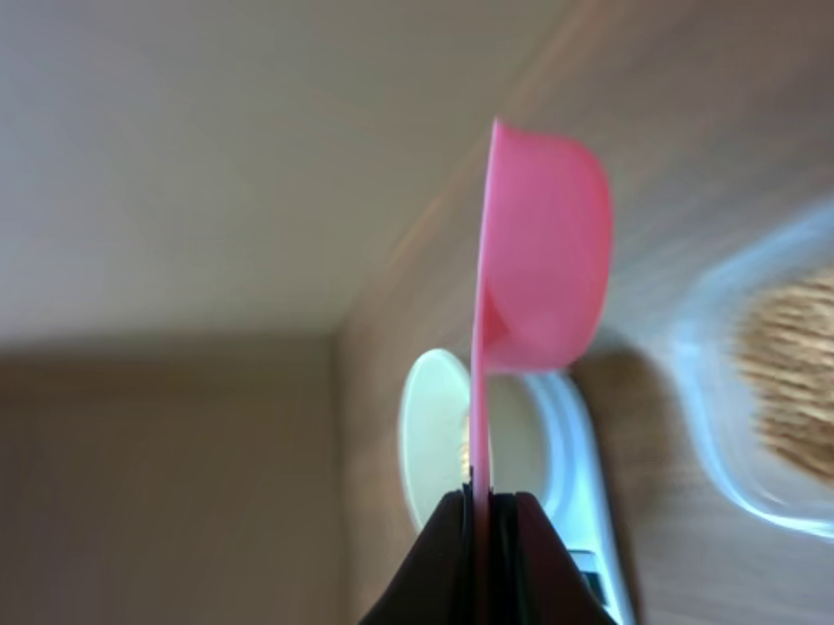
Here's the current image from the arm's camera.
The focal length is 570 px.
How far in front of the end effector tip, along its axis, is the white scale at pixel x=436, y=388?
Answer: about 358 mm
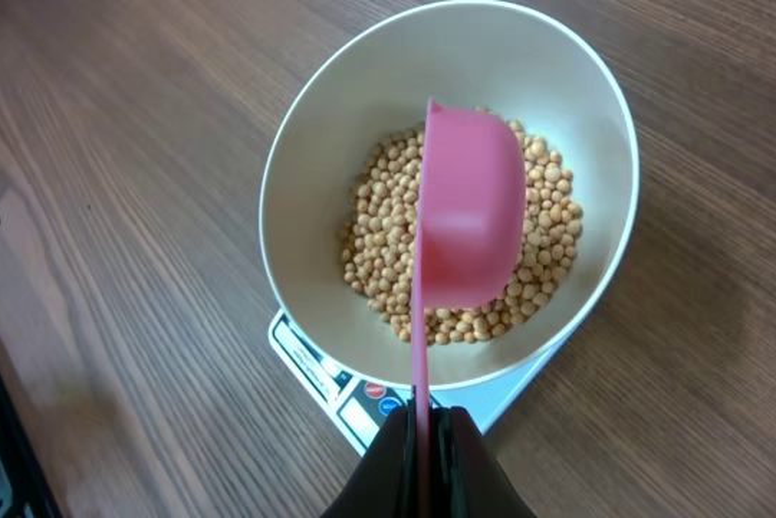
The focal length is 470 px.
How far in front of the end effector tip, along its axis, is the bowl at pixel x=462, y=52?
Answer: about 169 mm
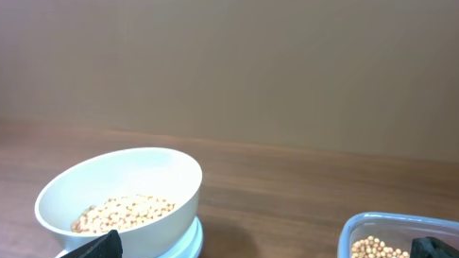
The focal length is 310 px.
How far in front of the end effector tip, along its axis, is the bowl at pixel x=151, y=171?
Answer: about 282 mm
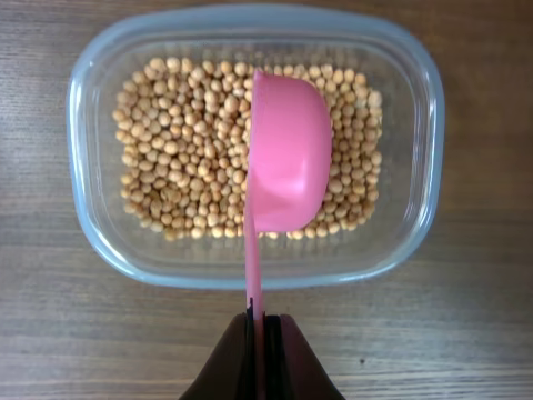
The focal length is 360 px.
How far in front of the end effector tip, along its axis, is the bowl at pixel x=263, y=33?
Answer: about 92 mm
